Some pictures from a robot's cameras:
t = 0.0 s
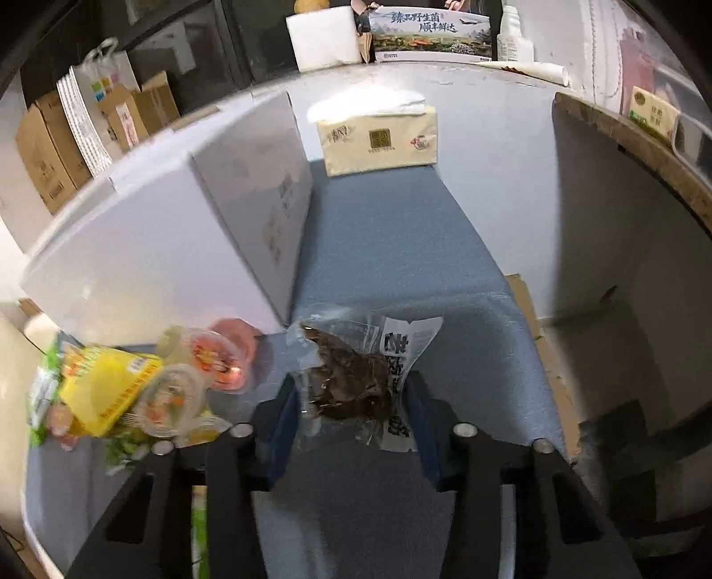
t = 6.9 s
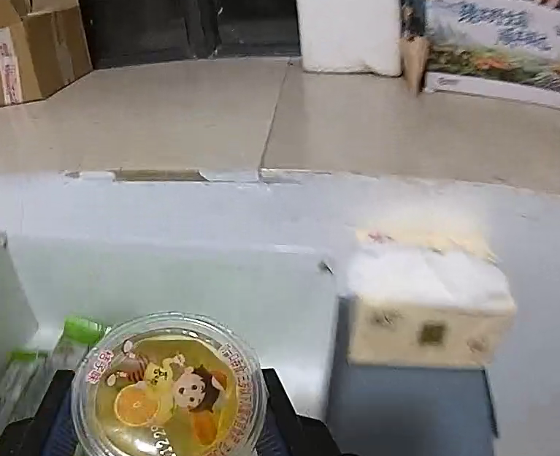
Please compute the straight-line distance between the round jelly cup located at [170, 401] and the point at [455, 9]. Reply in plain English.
Just about 25.3 inches.
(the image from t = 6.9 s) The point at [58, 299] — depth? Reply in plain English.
The depth is 14.3 inches.
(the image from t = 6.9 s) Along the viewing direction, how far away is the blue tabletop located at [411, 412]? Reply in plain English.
It's roughly 12.8 inches from the lens.
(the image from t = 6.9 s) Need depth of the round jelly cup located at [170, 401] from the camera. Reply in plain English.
The camera is 4.0 inches from the round jelly cup located at [170, 401].
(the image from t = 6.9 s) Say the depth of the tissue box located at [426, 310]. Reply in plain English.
That's 12.9 inches.
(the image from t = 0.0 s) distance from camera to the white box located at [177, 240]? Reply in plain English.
Around 4.2 inches.
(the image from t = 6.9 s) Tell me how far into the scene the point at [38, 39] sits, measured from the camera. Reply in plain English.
26.2 inches or so.
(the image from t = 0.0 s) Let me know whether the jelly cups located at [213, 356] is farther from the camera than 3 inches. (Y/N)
Y
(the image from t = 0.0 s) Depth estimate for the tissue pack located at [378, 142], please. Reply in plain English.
I'd estimate 10.4 inches.
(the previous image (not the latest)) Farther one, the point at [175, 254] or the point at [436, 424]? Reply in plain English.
The more distant is the point at [175, 254].
